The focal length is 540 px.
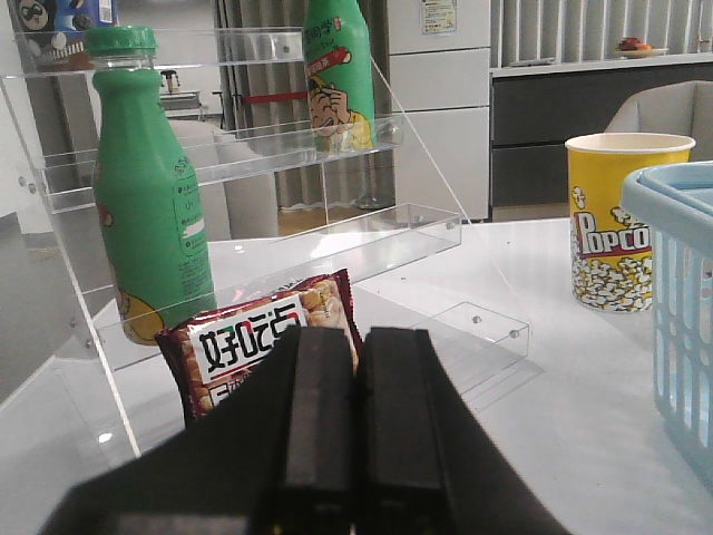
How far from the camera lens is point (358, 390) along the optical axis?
0.10 meters

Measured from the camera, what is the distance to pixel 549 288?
2.197 ft

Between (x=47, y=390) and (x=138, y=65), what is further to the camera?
(x=47, y=390)

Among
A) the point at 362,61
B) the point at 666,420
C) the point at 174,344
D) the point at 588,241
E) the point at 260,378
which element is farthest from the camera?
the point at 588,241

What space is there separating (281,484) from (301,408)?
16 millimetres

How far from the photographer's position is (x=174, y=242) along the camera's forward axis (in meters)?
0.36

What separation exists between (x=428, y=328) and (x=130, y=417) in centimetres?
30.2

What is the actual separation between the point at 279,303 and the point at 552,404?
24.4cm

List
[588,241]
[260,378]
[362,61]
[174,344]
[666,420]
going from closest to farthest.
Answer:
1. [260,378]
2. [174,344]
3. [666,420]
4. [362,61]
5. [588,241]

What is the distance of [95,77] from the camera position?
337 mm

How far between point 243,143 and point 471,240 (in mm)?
496

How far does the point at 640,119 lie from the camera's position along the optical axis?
1600 mm

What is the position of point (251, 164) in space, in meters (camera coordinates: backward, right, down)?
(-0.467, -0.091, -0.067)

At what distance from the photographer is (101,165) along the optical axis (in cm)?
34.9

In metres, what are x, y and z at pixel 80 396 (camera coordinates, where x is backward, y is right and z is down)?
(-0.513, -0.258, 0.143)

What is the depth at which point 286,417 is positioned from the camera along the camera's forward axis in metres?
0.08

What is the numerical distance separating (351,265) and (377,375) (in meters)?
0.37

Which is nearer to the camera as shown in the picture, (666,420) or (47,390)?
(666,420)

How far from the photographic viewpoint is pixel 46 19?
43.1cm

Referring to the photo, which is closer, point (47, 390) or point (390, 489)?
point (390, 489)

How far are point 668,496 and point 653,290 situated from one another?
0.443ft

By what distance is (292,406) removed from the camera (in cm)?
8.7

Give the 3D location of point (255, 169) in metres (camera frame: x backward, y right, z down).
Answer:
(-0.469, -0.087, -0.062)
